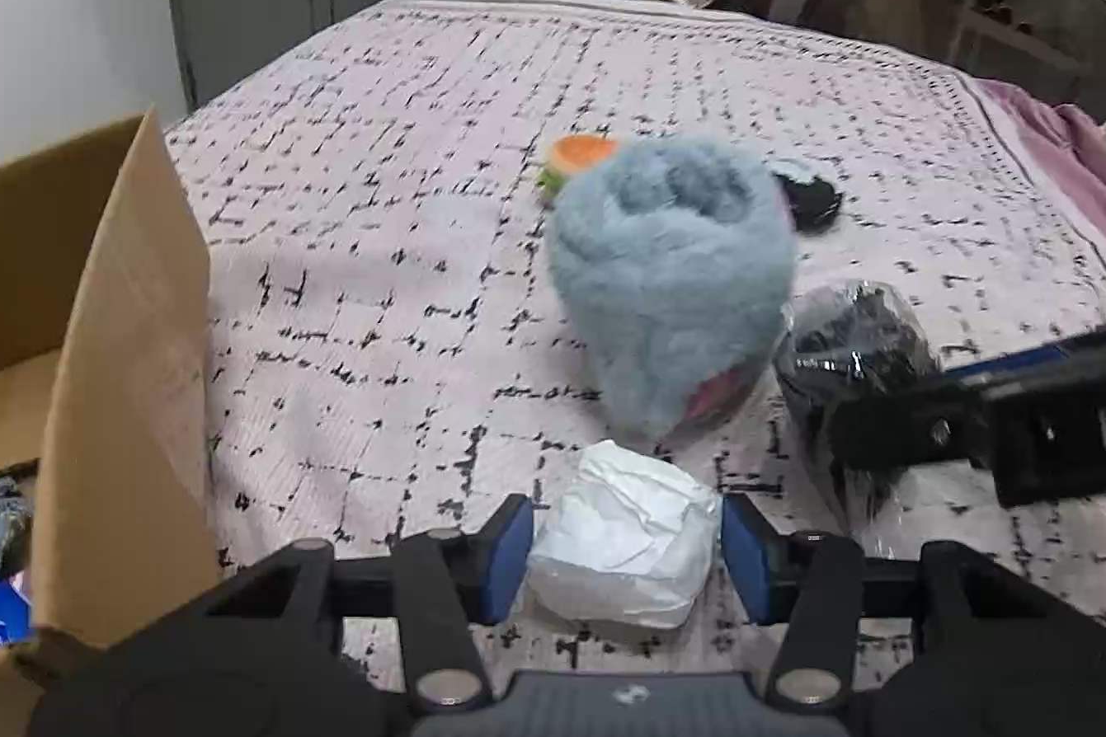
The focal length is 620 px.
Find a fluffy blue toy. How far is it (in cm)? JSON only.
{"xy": [671, 244], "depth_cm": 17.2}
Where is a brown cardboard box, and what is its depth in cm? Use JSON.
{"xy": [144, 557], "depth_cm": 9.7}
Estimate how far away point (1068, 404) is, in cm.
7.8
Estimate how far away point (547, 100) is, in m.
0.391
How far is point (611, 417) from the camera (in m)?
0.208
